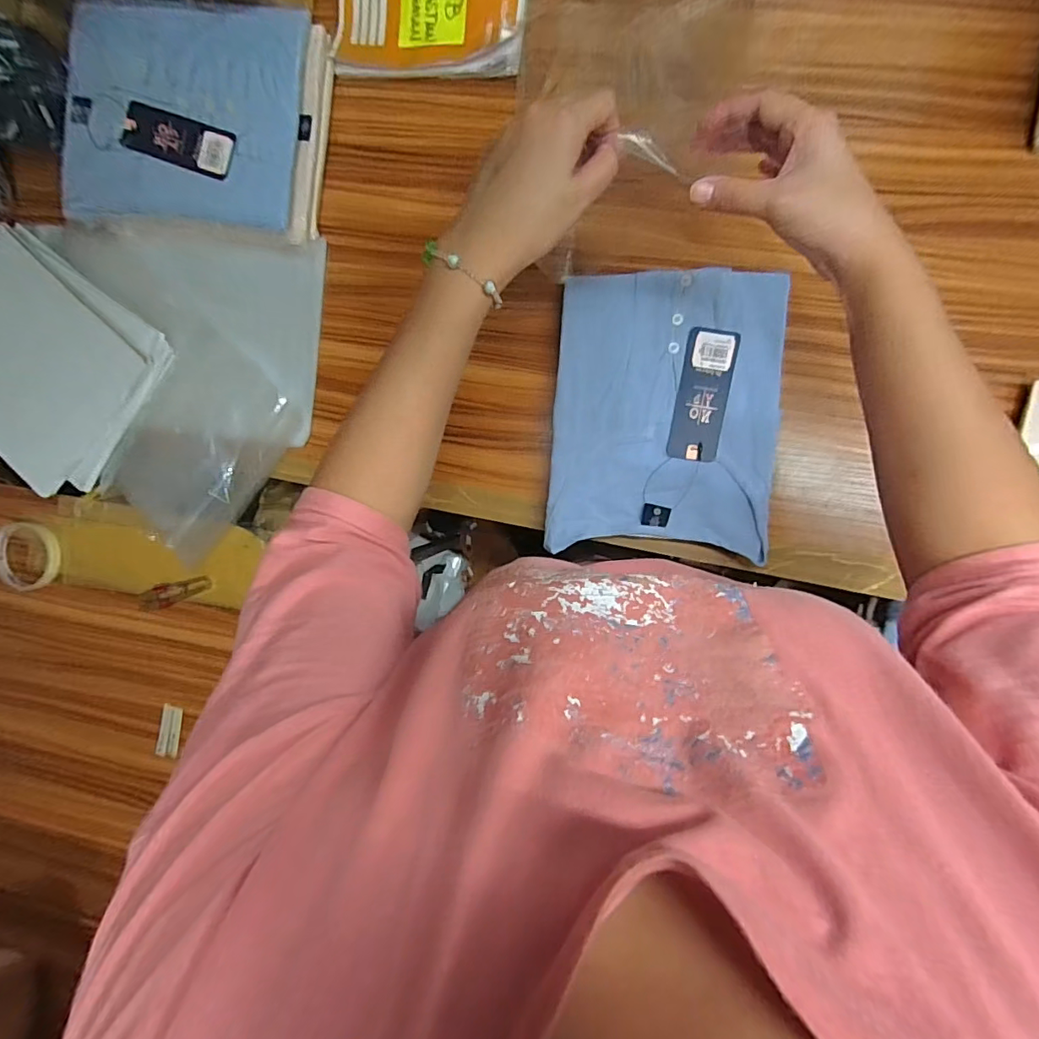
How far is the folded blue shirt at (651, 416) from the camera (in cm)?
49.2
